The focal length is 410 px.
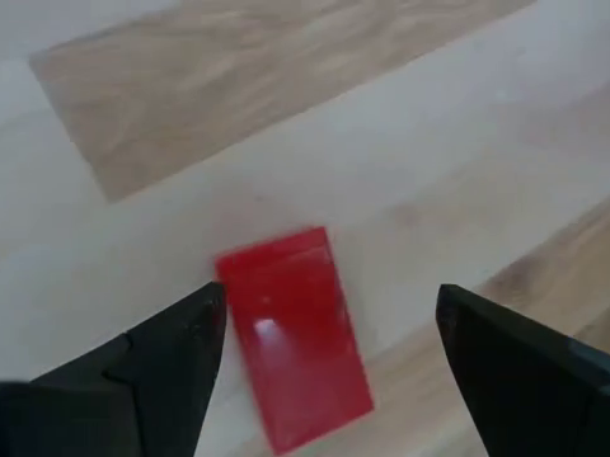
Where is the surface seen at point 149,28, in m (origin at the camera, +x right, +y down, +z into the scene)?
(-0.047, -0.060, 0.123)

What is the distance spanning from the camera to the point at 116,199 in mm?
121

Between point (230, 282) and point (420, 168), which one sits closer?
point (230, 282)

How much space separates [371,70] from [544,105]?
3.07 inches

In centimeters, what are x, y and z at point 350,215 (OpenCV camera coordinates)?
(1.6, -0.5, 14.4)

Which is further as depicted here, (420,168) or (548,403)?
(420,168)

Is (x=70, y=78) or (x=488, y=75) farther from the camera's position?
(x=488, y=75)

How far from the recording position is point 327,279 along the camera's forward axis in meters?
0.12

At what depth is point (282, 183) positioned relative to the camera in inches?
5.38

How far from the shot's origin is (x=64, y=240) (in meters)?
0.12

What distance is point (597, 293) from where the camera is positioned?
0.18 m

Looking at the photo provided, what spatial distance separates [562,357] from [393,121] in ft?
0.33

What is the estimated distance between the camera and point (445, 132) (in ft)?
0.51

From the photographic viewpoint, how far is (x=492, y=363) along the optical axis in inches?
3.24

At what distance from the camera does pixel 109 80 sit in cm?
12.0

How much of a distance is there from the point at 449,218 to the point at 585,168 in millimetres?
71

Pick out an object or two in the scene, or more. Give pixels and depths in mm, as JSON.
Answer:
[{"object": "small red block", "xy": [294, 337], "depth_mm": 122}]

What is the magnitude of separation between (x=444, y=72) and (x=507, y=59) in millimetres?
30
